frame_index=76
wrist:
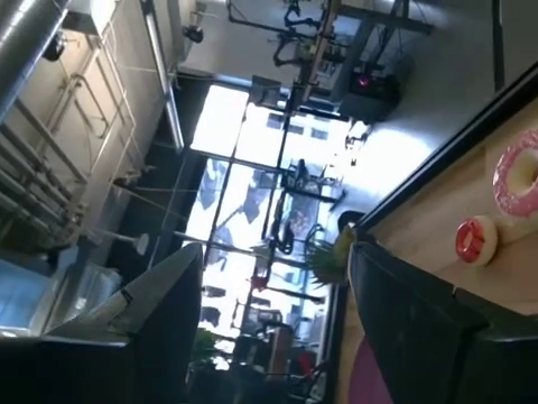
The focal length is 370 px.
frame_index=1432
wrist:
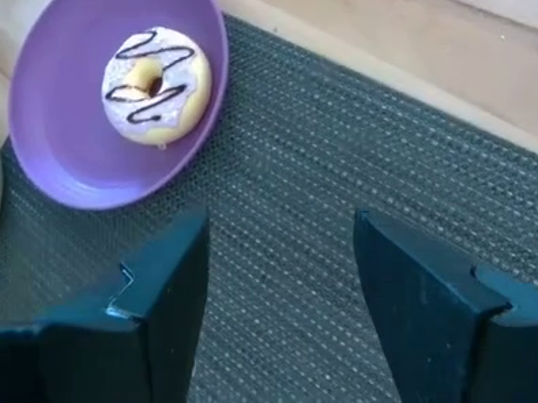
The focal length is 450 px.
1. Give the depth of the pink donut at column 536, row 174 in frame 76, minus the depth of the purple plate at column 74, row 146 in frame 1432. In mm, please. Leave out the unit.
-66
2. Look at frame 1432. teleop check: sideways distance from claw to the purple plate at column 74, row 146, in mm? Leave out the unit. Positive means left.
150
